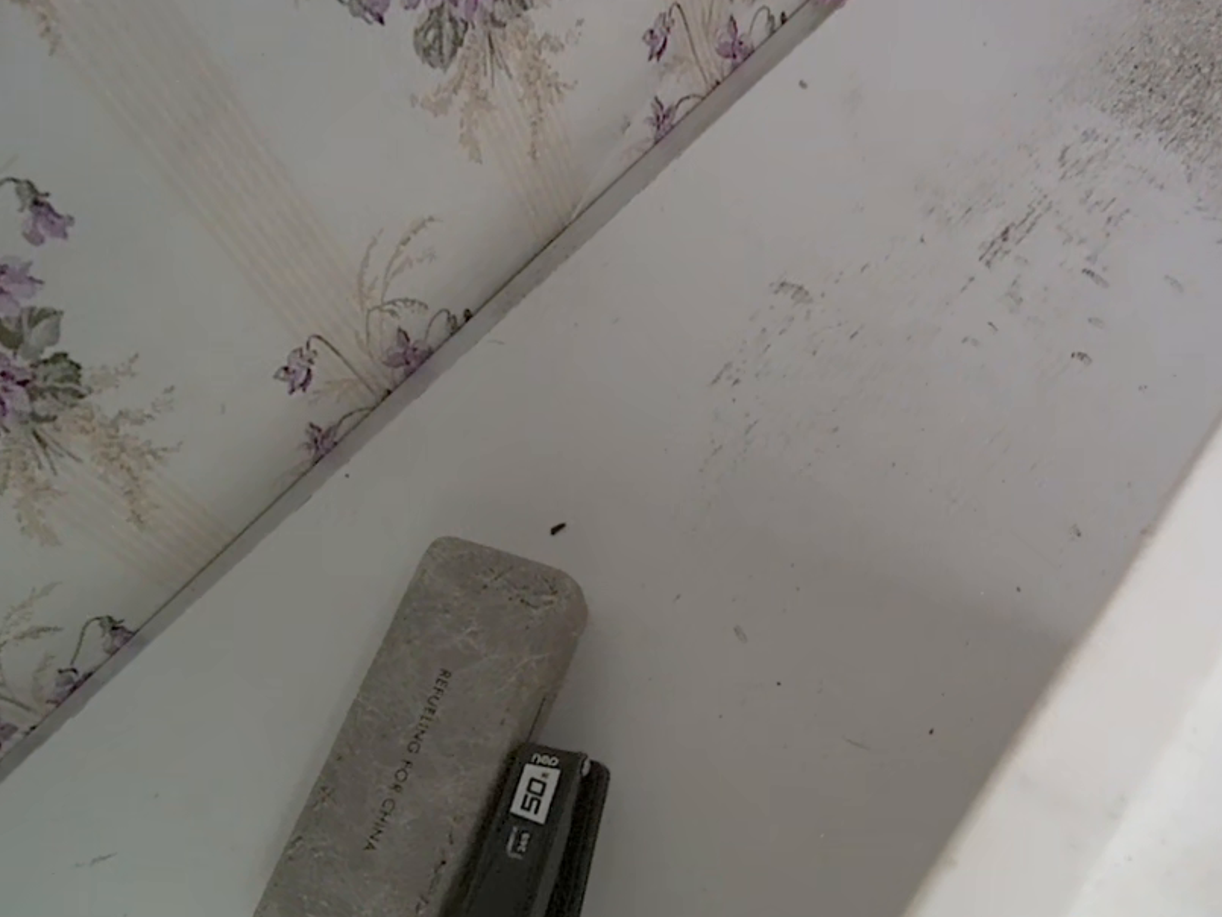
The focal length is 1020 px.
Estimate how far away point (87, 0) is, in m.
0.322
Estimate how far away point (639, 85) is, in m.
0.511
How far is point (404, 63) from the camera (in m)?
0.413
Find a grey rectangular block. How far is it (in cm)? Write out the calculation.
Pixel: (489, 621)
Edges: (339, 733), (488, 801)
Size in the image = sqrt((488 - 339)^2 + (801 - 733)^2) = 164 px
Physical size: about 6.4 cm
Depth = focal length * physical size / size in the image = 1020 * 6.4 / 164 = 39.8 cm
